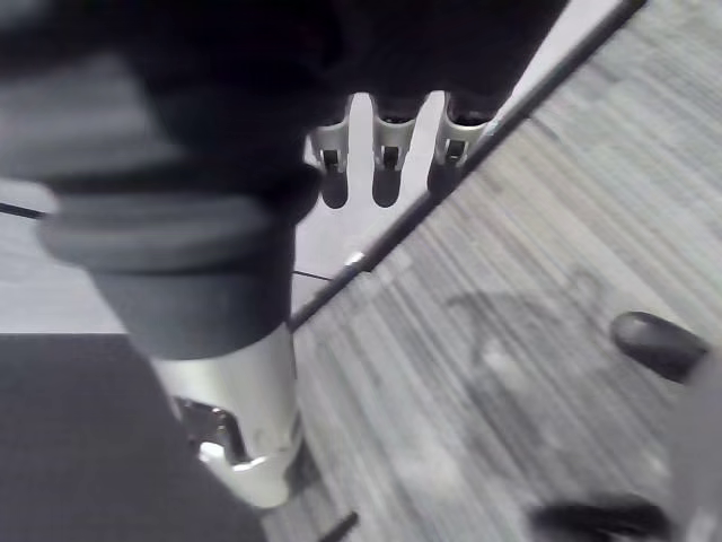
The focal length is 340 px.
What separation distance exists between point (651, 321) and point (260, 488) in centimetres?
63.9

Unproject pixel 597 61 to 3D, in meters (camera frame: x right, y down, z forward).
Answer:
(0.455, -0.413, 0.623)

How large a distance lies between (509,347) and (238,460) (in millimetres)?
610

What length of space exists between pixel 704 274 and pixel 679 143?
21.5cm

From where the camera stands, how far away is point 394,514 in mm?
661

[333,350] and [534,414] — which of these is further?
[333,350]

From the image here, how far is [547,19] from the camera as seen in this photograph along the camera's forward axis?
0.060 meters

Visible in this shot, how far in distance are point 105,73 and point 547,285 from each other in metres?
0.675

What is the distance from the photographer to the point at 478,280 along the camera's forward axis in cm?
65.9

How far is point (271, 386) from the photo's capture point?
3.60 inches

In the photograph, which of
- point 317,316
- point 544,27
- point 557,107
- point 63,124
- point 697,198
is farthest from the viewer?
point 317,316

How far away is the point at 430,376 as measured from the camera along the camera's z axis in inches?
26.53

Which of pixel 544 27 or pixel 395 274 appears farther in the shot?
pixel 395 274

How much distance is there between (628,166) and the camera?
0.567 metres

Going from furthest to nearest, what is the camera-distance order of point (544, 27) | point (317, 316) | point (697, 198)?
point (317, 316) > point (697, 198) > point (544, 27)

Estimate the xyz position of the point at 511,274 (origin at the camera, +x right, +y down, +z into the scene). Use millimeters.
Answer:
(297, -17, 631)

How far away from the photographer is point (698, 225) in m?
0.511

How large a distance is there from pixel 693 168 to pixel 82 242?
0.766 metres

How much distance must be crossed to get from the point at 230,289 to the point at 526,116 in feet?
2.538

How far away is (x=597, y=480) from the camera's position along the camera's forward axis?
1.712ft

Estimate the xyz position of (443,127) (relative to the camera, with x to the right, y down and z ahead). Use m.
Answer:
(0.034, -0.058, 0.125)

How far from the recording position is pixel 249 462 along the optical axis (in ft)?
0.316

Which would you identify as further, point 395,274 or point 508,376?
point 395,274
